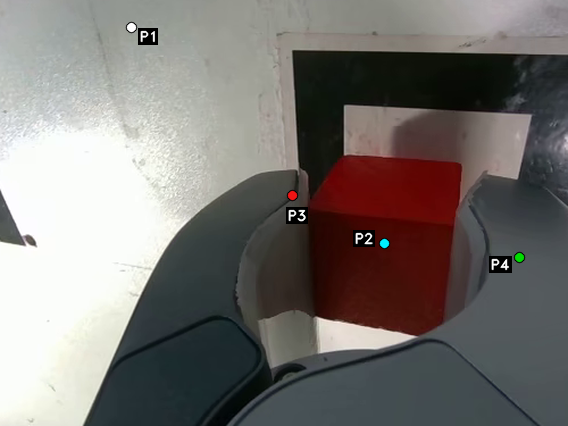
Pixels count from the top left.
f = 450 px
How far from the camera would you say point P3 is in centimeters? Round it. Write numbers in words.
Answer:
ten centimetres
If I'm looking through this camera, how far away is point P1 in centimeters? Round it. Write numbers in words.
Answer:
seventeen centimetres
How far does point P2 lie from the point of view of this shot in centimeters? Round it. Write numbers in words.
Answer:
eleven centimetres
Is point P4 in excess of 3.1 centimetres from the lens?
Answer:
yep
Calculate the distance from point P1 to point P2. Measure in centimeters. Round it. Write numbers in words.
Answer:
thirteen centimetres
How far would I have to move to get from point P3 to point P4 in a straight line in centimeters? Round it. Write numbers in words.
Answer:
five centimetres
